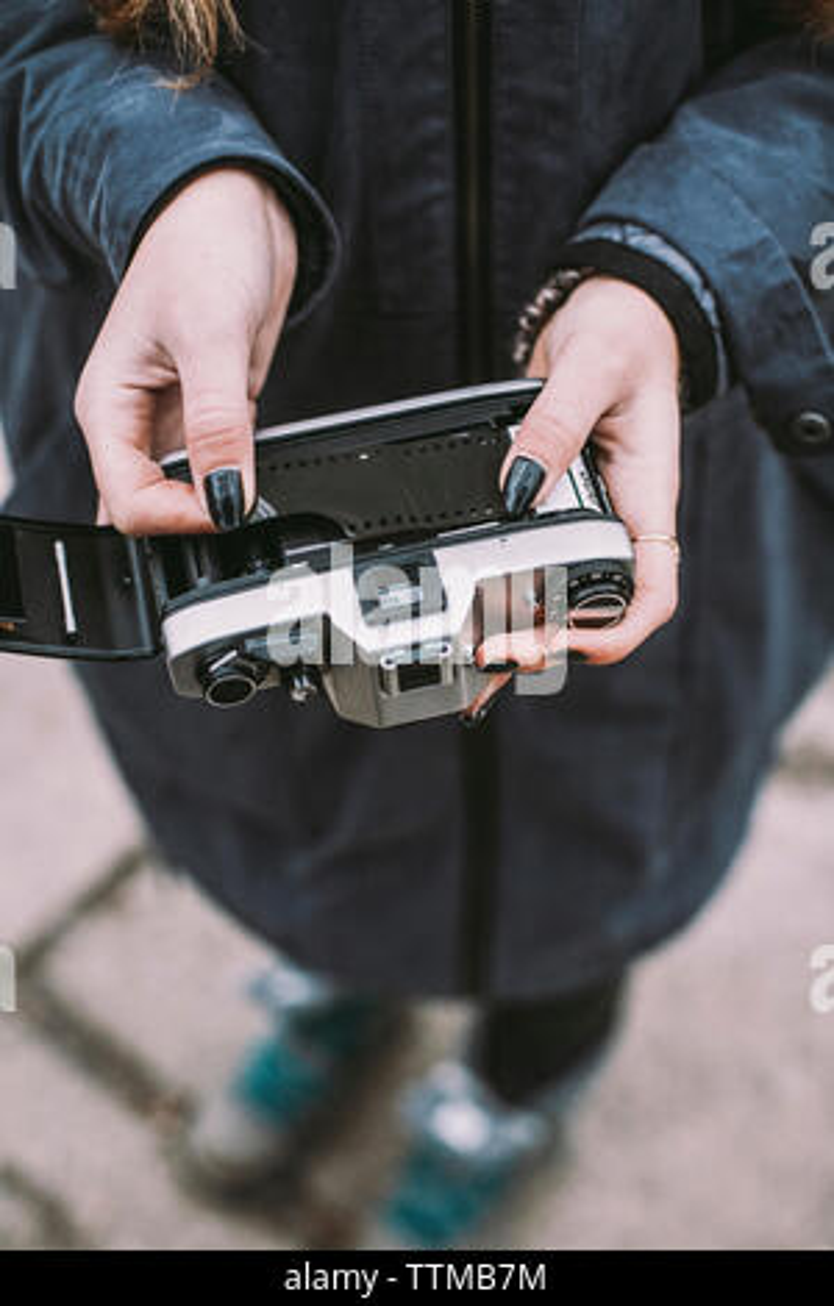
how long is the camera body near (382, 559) 5.2 in
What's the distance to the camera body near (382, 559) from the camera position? 21.6 in
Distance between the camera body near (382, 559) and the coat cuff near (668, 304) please 5.1 in
